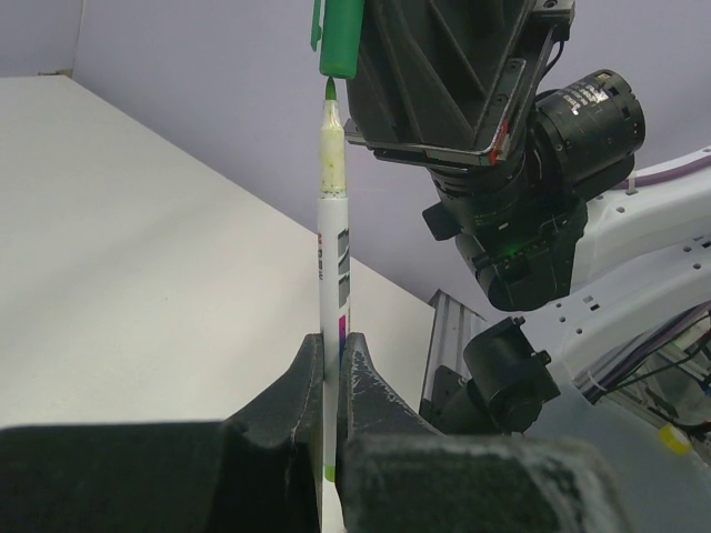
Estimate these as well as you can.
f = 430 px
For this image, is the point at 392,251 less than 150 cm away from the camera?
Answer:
Yes.
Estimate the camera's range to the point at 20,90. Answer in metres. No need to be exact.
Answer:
It's roughly 0.60 m from the lens.
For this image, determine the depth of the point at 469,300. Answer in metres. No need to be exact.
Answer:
0.75 m or so.
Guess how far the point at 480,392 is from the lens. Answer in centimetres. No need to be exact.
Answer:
The point at 480,392 sits about 44 cm away.
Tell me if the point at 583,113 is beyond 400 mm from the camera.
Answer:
No.
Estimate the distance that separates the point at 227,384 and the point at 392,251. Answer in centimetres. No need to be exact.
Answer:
I'd say 41 cm.
